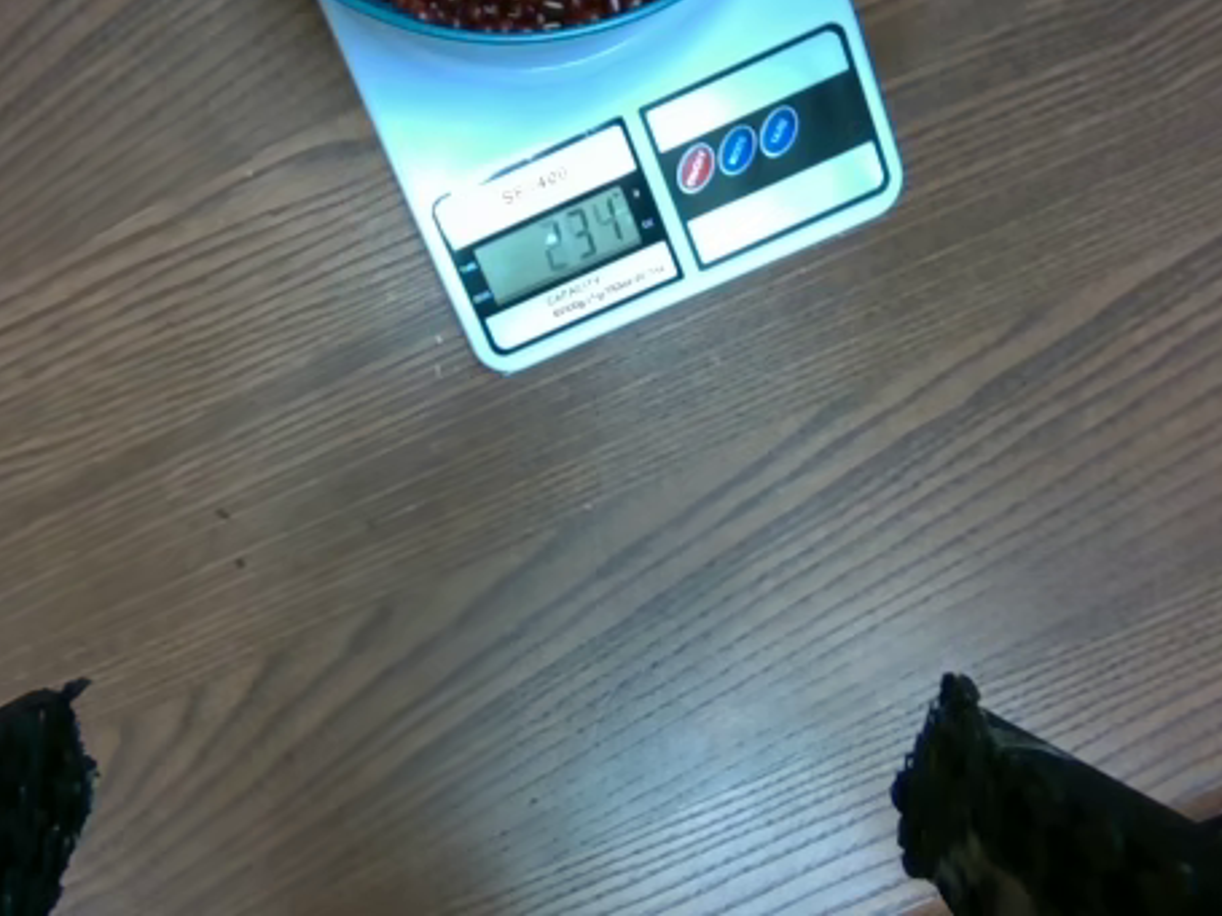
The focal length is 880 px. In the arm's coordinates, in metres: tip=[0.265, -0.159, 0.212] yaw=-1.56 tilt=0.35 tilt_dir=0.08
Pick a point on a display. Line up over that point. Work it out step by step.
Display: at (578, 235)
Spot straight below the gripper: (526, 465)
Offset right in the picture ≈ 0.016 m
Offset up in the picture ≈ 0.080 m
Picture right, in the arm's axes = (cos(yaw), sin(yaw)) = (cos(-1.56), sin(-1.56)) = (0.011, -1.000)
Picture up, in the arm's axes = (-sin(yaw), cos(yaw)) = (1.000, 0.011)
Move = offset right × picture right + offset up × picture up = 0.016 × (0.011, -1.000) + 0.080 × (1.000, 0.011) = (0.080, -0.015) m
New position = tip + move = (0.265, -0.159) + (0.080, -0.015) = (0.345, -0.174) m
Length of the move = √(0.080² + (-0.015)²) = 0.081 m
Lined up before the move (within 0.02 m)? 0.081 ≥ 0.02, so no
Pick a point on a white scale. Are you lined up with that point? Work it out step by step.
White scale: at (632, 159)
Spot straight below the gripper: (526, 465)
Offset right in the picture ≈ 0.033 m
Offset up in the picture ≈ 0.104 m
Picture right, in the arm's axes = (cos(yaw), sin(yaw)) = (cos(-1.56), sin(-1.56)) = (0.011, -1.000)
Picture up, in the arm's axes = (-sin(yaw), cos(yaw)) = (1.000, 0.011)
Move = offset right × picture right + offset up × picture up = 0.033 × (0.011, -1.000) + 0.104 × (1.000, 0.011) = (0.104, -0.032) m
New position = tip + move = (0.265, -0.159) + (0.104, -0.032) = (0.369, -0.191) m
Length of the move = √(0.104² + (-0.032)²) = 0.109 m
Lined up (within 0.02 m)? 0.109 ≥ 0.02, so no
